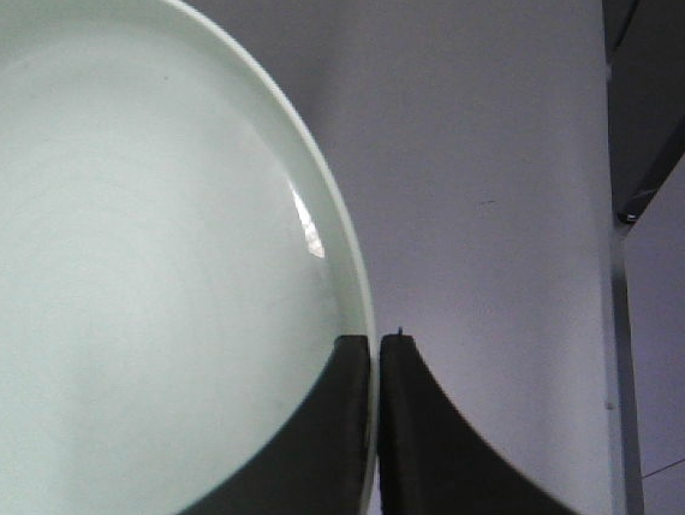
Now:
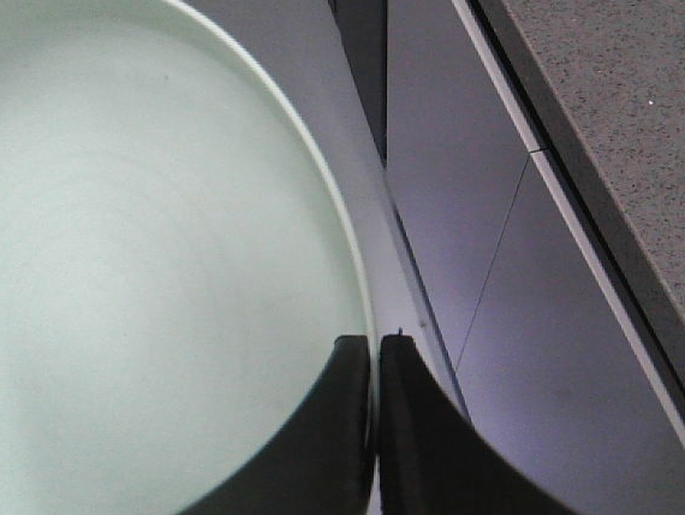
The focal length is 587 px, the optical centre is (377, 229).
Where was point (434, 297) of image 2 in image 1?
[646, 392]
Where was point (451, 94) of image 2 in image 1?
out of view
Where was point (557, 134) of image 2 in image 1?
out of view
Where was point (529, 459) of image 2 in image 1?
out of view
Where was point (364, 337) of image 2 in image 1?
on the gripper
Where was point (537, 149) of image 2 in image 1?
out of view
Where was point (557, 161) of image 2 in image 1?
out of view
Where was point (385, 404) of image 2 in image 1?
on the gripper
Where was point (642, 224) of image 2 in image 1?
out of view
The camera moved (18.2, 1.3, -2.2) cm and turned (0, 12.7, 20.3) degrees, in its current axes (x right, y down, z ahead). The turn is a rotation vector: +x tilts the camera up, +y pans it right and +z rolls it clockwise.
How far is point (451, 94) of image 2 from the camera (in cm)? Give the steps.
Match in image 1: out of view, so can't triangulate
Depth by eye: about 70.4 cm
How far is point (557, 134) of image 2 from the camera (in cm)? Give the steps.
Match in image 1: out of view, so can't triangulate
Depth by eye: about 47.6 cm
